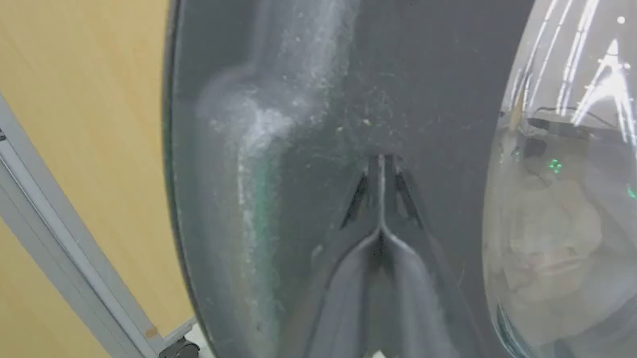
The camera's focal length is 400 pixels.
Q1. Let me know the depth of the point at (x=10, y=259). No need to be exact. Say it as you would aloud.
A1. fifty-three centimetres

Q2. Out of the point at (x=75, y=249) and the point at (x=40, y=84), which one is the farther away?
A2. the point at (x=75, y=249)

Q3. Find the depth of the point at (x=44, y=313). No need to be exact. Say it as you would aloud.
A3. fifty-eight centimetres

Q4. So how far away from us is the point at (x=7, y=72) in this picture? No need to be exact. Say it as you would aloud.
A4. forty-six centimetres

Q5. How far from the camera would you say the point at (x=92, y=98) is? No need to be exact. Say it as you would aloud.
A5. fifty-two centimetres

